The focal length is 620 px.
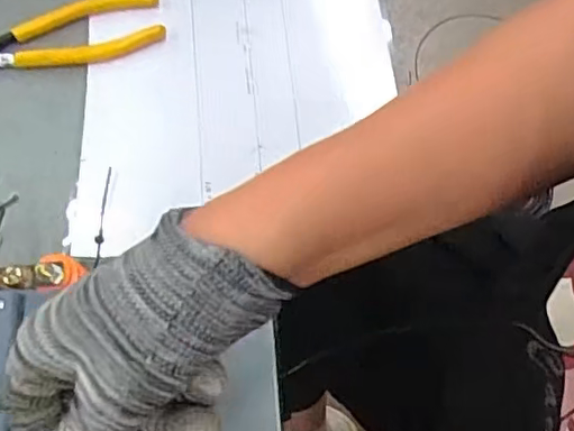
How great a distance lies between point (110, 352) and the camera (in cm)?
23.2

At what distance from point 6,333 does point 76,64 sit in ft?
0.70

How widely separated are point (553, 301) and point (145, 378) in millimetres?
168

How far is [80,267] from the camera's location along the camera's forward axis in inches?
14.40

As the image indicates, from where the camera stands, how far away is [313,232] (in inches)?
9.58

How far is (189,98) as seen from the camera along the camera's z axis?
44.3 cm

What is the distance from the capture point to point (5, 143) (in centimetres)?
44.2

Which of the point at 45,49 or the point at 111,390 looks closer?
the point at 111,390

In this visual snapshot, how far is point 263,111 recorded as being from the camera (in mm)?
428

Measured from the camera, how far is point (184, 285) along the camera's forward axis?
0.23 m

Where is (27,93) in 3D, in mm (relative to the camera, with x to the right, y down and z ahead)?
(-172, -83, 448)

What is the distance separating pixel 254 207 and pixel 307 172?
26 mm

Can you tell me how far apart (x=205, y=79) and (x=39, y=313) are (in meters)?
0.23

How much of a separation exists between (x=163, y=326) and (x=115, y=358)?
0.067ft

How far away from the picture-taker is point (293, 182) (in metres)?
0.25

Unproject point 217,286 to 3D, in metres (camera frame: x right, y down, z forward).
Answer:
(-0.024, 0.025, 0.230)

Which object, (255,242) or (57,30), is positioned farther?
(57,30)

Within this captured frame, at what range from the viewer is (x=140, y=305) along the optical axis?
0.23 metres

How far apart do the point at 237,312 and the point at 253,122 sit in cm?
21.5

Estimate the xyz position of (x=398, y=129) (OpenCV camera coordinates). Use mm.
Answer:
(47, -36, 255)

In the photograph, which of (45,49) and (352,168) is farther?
(45,49)
